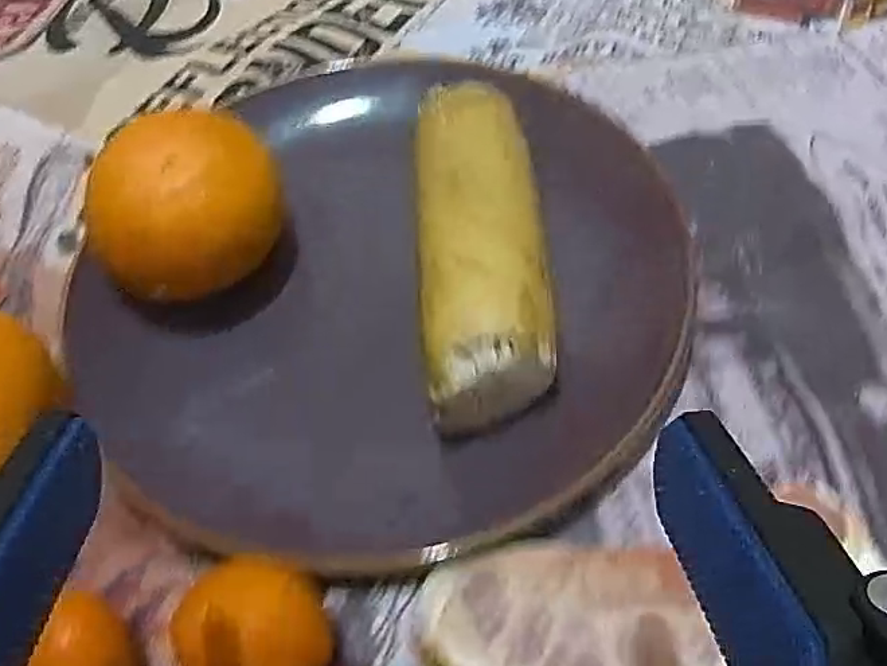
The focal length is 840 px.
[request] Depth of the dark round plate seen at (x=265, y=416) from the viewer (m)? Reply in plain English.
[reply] The dark round plate seen at (x=265, y=416) is at a depth of 0.233 m.
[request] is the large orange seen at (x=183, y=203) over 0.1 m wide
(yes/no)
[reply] no
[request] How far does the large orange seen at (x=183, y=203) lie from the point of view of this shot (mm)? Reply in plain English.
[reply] Along the camera's viewing axis, the large orange seen at (x=183, y=203) is 237 mm out.
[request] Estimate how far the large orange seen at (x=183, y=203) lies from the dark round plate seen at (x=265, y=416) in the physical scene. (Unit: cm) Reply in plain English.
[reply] The segment joining the dark round plate seen at (x=265, y=416) and the large orange seen at (x=183, y=203) has a length of 6.6 cm.
